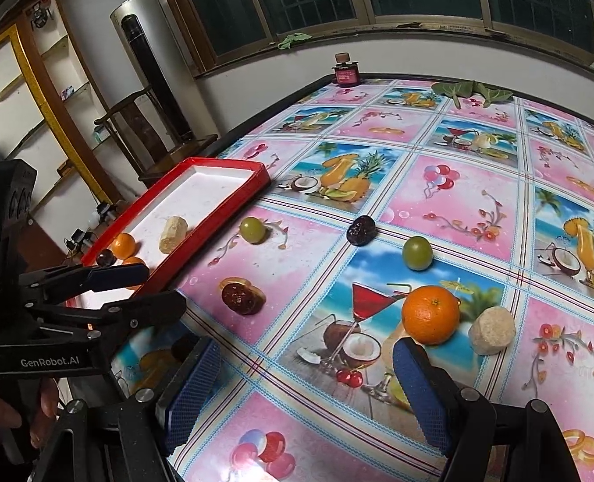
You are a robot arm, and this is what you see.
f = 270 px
Say which is nearer to the lens: the point at 294,459 or the tabletop seen at 452,195.

Closer: the point at 294,459

Work out which of the point at 180,136 and the point at 524,228 is closer to the camera.

the point at 524,228

Out of the point at 99,202 and the point at 373,461, which is closer in?

The point at 373,461, by the look of it.

The point at 279,47 vs the point at 486,238, which is nearer the lens?

The point at 486,238 is in front.

